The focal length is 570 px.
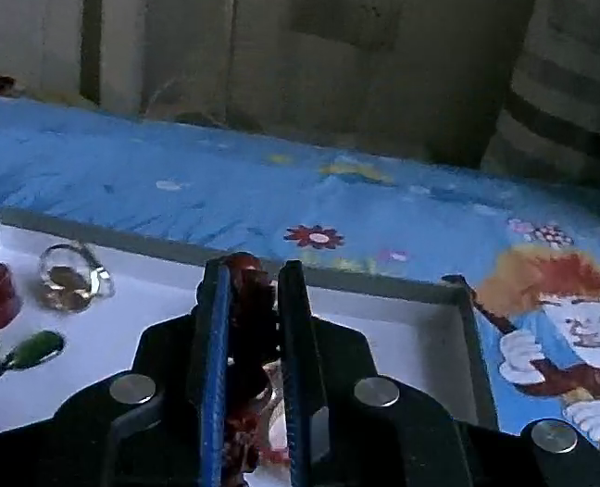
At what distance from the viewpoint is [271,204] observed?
1.460ft

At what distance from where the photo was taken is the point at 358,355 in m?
0.09

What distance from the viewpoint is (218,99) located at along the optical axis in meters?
0.97

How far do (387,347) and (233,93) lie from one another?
77.2 centimetres

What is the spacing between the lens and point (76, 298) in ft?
0.99

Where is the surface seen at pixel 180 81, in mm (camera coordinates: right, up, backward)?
(-217, 293, -992)

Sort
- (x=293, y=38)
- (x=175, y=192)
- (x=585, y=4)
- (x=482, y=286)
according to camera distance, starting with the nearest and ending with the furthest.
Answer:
(x=482, y=286)
(x=175, y=192)
(x=585, y=4)
(x=293, y=38)

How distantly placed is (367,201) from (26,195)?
0.895 ft

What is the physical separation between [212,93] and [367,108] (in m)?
0.28

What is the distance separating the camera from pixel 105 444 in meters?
0.07

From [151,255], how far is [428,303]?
0.16 metres

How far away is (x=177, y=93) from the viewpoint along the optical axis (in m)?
1.00

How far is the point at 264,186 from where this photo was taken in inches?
18.49

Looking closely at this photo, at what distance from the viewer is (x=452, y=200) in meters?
0.49

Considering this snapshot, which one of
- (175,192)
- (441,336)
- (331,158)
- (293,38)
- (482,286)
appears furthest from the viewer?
(293,38)

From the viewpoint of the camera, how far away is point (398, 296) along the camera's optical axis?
1.075ft

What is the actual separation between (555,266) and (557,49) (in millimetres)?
368

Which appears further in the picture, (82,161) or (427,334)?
(82,161)

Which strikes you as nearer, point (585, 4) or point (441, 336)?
point (441, 336)

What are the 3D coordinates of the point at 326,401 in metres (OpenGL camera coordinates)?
(0.004, -0.023, -0.082)

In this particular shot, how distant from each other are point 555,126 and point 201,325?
0.68 meters

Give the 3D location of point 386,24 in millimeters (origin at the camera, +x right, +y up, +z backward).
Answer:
(153, 369, -920)

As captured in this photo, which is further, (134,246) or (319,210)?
(319,210)
